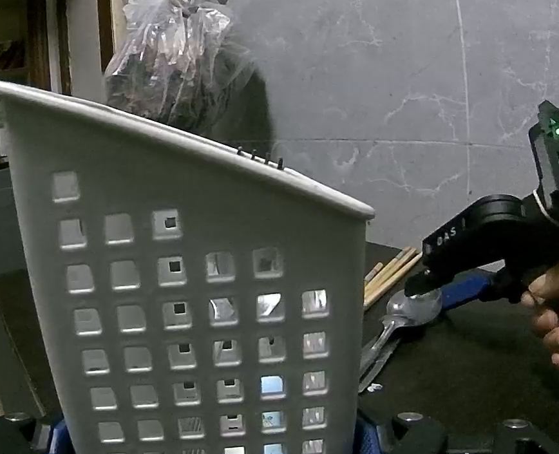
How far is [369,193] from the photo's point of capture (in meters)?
0.665

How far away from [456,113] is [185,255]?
0.520m

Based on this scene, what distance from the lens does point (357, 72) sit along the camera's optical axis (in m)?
0.644

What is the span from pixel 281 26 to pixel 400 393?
638 mm

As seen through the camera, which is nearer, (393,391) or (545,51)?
(393,391)

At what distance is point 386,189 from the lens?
2.103 feet

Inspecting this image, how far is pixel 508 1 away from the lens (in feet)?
1.477

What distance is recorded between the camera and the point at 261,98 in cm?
81.8

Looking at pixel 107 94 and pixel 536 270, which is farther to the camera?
pixel 107 94

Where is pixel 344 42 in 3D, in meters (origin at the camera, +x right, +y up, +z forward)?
(0.097, 0.263, 0.652)

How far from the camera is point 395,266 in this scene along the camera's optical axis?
1.748ft

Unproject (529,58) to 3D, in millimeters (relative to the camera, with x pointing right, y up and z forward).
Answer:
(272, 185, 448)

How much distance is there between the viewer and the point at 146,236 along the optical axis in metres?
0.089

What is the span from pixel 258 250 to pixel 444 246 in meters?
0.255

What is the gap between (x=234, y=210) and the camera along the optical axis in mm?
91

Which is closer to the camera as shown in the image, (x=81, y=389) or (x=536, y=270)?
(x=81, y=389)

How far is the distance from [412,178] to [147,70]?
0.388 m
